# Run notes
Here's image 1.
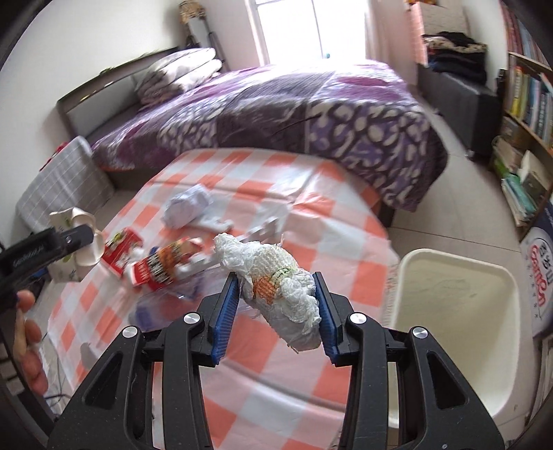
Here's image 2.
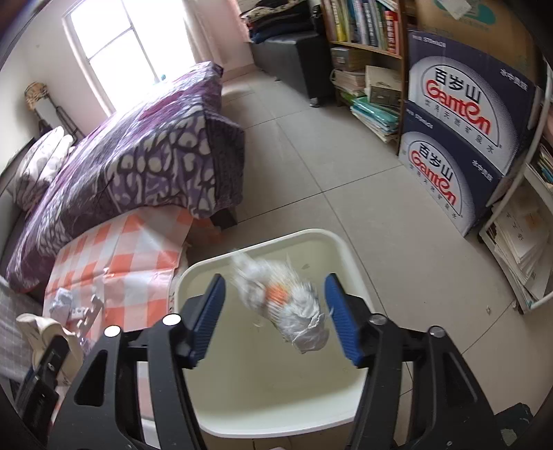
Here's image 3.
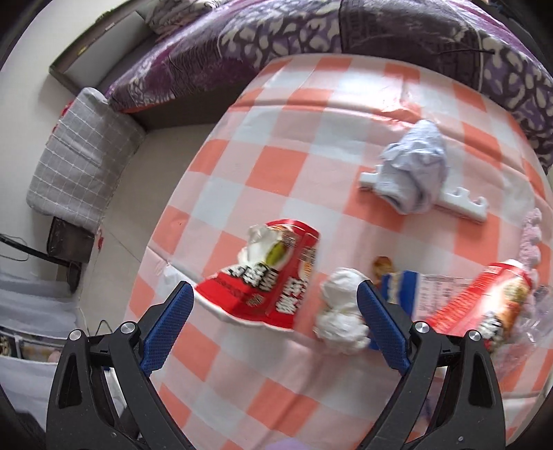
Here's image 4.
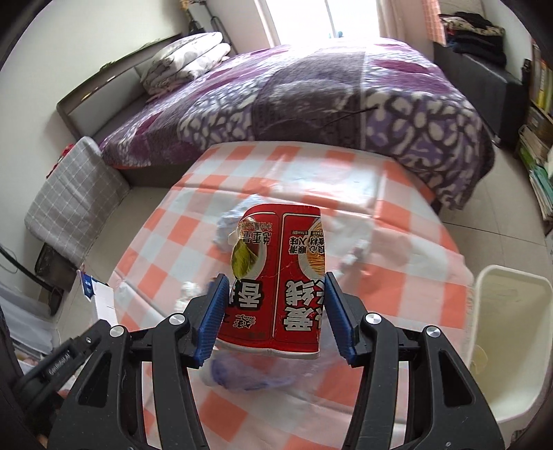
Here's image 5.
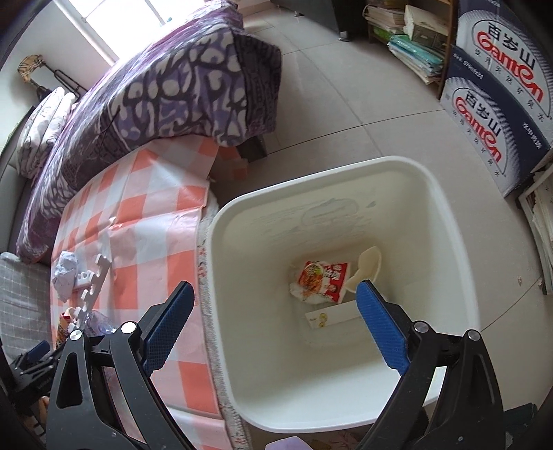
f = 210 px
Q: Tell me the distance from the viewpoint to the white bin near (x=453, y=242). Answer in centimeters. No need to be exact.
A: 13 centimeters
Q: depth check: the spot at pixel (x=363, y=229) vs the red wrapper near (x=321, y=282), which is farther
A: The red wrapper near (x=321, y=282)
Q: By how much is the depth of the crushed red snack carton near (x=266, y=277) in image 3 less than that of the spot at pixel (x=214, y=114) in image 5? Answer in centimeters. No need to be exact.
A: 17 centimeters
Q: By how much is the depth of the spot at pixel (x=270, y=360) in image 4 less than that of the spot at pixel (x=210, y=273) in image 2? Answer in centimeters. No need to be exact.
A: 6 centimeters
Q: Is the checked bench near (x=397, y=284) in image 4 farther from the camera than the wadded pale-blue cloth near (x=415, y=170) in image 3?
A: Yes
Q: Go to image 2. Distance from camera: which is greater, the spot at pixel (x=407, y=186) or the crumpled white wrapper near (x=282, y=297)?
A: The spot at pixel (x=407, y=186)
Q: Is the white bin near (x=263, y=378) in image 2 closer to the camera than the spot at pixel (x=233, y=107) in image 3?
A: No
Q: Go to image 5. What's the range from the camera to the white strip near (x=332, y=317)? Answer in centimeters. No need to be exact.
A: 36 centimeters
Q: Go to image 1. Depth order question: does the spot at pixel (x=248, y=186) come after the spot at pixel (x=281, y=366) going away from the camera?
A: Yes
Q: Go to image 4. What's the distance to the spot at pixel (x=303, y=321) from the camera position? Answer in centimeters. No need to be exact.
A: 10 centimeters
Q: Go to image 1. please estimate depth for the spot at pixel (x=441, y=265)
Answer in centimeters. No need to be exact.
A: 23 centimeters
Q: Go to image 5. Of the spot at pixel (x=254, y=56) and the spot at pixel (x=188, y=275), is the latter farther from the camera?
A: No
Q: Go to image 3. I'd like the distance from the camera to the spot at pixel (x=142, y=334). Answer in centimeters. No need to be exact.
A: 6 centimeters
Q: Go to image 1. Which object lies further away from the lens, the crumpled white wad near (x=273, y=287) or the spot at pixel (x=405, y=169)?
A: The spot at pixel (x=405, y=169)
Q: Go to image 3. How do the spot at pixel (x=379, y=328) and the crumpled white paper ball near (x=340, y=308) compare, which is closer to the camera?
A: The spot at pixel (x=379, y=328)
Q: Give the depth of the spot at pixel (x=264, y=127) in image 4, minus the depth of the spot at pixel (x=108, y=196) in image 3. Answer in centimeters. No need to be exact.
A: -44 centimeters
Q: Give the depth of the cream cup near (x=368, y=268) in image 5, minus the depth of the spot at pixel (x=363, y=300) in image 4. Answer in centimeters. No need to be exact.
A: 11 centimeters
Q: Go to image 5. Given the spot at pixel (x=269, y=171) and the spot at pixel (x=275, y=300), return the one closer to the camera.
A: The spot at pixel (x=275, y=300)
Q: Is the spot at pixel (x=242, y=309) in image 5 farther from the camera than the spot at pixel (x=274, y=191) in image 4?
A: No
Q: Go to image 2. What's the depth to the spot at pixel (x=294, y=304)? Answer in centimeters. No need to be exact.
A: 12 centimeters
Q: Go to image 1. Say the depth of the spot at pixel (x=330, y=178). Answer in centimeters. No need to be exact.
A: 38 centimeters
